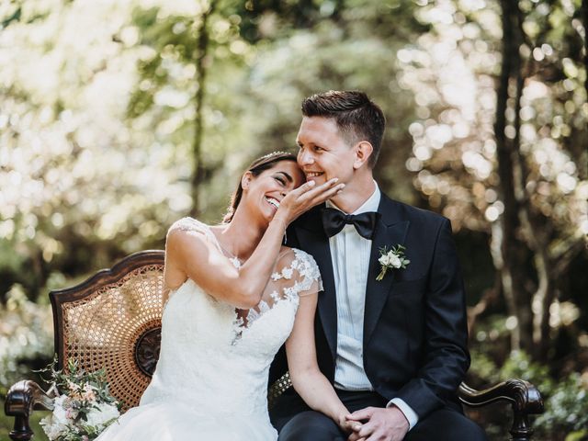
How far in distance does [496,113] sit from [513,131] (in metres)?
0.25

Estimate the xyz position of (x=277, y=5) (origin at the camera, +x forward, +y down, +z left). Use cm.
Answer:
(611, -170, 13)

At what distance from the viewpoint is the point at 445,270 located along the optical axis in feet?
10.3

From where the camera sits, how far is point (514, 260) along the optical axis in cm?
620

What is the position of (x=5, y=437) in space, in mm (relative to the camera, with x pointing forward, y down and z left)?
(4742, 1336, 1771)

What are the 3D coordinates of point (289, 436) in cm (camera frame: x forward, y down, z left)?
(278, 78, 1)

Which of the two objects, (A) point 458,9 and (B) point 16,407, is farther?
(A) point 458,9

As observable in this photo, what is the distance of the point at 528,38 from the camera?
18.9 feet

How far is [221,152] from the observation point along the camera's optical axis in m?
8.16

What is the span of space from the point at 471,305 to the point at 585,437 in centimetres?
407

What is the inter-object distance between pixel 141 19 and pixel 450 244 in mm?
3622

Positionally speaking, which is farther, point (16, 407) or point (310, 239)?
point (310, 239)

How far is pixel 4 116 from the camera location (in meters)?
6.91

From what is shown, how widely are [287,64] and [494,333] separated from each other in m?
4.08

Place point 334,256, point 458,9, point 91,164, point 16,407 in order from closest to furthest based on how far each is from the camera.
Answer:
point 16,407 → point 334,256 → point 458,9 → point 91,164

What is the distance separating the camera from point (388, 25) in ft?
28.9

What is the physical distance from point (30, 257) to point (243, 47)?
413 cm

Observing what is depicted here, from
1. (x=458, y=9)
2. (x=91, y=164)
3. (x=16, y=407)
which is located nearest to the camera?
(x=16, y=407)

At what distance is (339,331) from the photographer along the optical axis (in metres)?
3.21

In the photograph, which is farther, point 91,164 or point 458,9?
point 91,164

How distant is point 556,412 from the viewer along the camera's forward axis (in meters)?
5.02

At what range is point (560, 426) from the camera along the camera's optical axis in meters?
5.13

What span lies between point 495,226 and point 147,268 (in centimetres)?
429
